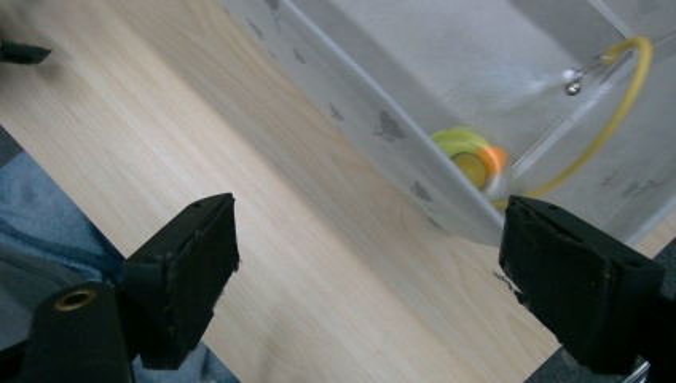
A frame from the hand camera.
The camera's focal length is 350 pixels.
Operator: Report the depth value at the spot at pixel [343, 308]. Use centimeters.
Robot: 36.4 cm
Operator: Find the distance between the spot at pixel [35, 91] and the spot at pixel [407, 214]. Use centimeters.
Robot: 44.3 cm
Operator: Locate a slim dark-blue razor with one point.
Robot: no slim dark-blue razor in this image
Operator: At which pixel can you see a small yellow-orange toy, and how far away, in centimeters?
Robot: [471, 160], 31.4 cm
